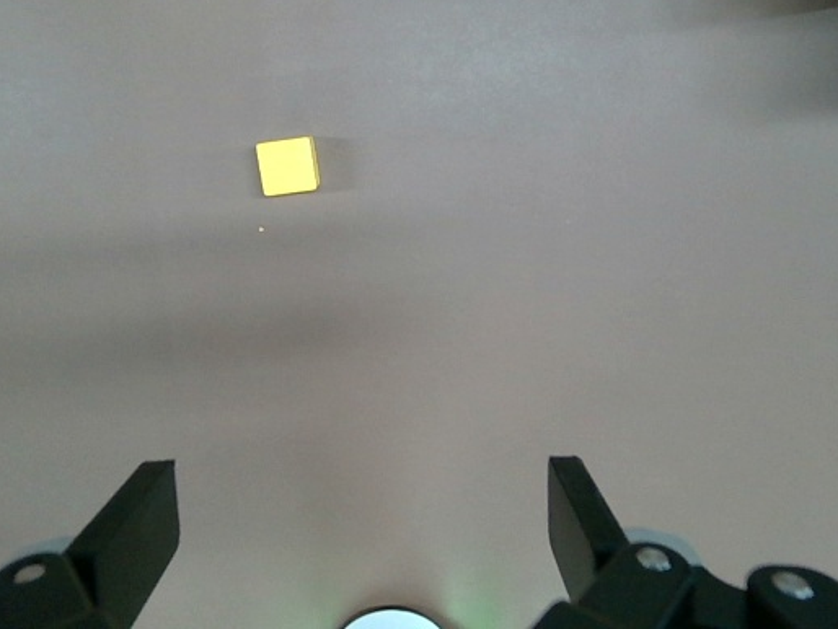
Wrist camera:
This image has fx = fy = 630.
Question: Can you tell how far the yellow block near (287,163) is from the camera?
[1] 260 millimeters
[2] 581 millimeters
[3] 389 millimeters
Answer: 2

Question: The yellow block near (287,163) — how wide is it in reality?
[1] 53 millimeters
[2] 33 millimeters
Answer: 1

